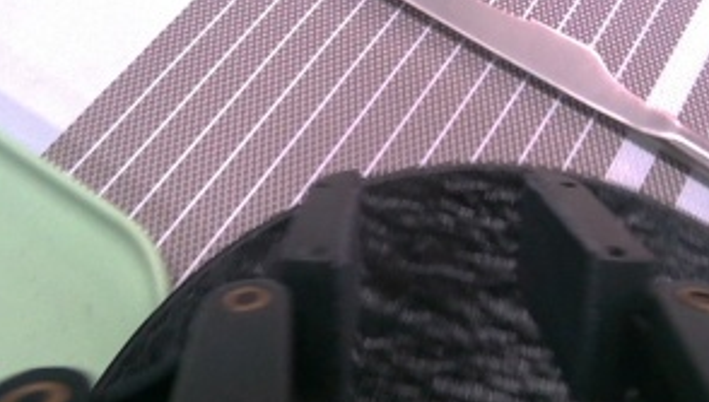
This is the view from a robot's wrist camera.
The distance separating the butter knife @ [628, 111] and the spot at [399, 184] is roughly 8.6 cm.
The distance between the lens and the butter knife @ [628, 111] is 16.5 cm.
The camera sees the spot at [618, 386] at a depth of 7.2 cm.
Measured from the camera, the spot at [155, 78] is 17.8 cm away.
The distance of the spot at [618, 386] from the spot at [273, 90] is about 13.6 cm.
